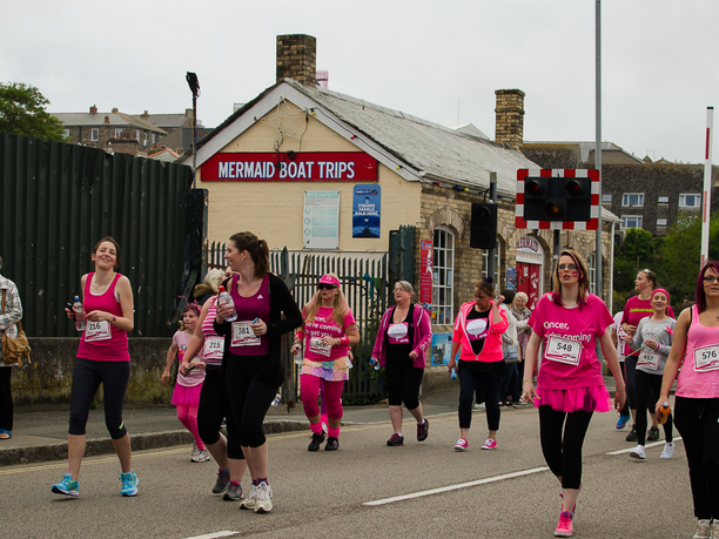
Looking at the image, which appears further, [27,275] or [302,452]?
[27,275]

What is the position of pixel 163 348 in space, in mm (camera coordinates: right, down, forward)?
(-2748, 1105, 14857)

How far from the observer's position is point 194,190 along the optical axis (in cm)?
1594

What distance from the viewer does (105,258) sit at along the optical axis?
7.81m

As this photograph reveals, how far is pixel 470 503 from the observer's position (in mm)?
8055

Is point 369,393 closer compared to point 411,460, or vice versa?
point 411,460

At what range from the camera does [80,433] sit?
7.70 metres

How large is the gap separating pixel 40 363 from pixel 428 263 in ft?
32.0

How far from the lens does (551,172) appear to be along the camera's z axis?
16322 millimetres

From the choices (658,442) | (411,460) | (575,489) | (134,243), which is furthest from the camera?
(134,243)

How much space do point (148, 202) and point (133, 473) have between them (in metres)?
7.91

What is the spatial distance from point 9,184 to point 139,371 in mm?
3046

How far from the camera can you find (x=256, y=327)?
7.26 m

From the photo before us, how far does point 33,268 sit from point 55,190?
1126 millimetres

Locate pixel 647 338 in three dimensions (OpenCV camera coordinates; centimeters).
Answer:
(313, 75, 1154)

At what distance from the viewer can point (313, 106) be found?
22845 millimetres

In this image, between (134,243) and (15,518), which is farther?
(134,243)

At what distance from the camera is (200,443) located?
32.3 ft

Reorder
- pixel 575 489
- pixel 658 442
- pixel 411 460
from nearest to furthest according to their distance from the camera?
pixel 575 489 → pixel 411 460 → pixel 658 442

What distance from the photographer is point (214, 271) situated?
956 cm

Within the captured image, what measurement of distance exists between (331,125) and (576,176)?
27.3ft

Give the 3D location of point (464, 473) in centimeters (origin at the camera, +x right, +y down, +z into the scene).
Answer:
(96, 187, 969)

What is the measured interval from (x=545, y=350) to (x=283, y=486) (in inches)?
106
